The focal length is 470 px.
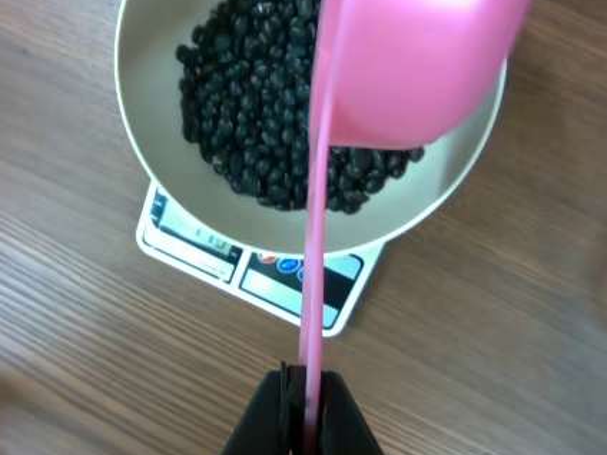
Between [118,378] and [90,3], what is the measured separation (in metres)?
0.269

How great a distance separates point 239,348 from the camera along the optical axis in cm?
33.4

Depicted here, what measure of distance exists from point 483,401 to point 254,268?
17.9cm

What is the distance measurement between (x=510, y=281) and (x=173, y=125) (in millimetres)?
225

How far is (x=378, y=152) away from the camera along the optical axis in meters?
0.240

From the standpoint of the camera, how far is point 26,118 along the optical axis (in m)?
0.329

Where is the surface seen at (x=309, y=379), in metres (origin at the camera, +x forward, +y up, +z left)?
(0.081, -0.026, -0.001)

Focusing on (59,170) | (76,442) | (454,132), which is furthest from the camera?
(76,442)

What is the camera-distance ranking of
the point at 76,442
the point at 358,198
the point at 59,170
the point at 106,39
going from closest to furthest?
the point at 358,198
the point at 106,39
the point at 59,170
the point at 76,442

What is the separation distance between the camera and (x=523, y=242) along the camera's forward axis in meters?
0.292

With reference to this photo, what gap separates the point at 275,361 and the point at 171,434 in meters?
0.106

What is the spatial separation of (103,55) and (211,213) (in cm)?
17.1

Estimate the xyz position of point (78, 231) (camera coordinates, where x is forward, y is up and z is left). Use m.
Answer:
(0.338, -0.003, 0.164)

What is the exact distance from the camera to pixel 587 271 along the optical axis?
28.9 centimetres

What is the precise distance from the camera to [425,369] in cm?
31.6

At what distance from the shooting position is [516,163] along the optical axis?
0.285 metres

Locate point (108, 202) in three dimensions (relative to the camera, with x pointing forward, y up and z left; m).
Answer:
(0.330, 0.018, 0.139)

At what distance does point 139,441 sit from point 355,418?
34.8 centimetres

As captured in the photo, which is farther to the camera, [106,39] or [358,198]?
[106,39]

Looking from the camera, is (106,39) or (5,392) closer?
(106,39)

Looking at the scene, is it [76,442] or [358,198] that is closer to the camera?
[358,198]

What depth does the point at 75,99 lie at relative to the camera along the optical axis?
32.1cm

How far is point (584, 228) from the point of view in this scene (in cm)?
28.5
